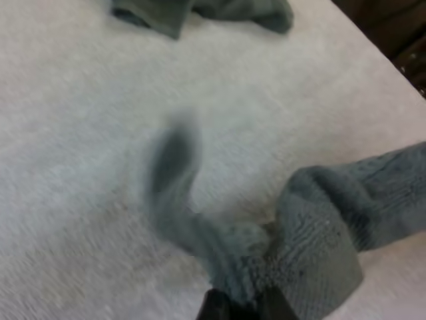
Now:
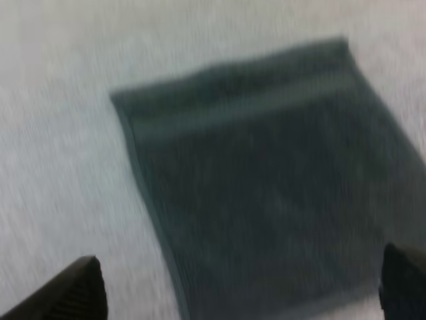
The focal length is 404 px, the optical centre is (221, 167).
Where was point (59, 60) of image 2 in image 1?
out of view
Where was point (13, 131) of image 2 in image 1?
out of view
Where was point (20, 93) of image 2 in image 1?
out of view
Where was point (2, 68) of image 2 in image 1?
out of view
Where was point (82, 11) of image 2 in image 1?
out of view
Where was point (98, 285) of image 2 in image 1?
on the gripper
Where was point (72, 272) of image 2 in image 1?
on the gripper
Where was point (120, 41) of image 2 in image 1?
out of view
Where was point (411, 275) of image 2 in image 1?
on the gripper
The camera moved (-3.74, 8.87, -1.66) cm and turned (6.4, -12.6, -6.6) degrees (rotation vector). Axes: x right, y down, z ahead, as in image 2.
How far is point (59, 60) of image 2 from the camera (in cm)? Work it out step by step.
Match in image 1: out of view, so can't triangulate
Depth by eye ≈ 34.1 cm
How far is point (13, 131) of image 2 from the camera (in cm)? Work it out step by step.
Match in image 1: out of view, so can't triangulate
Depth by eye ≈ 31.6 cm
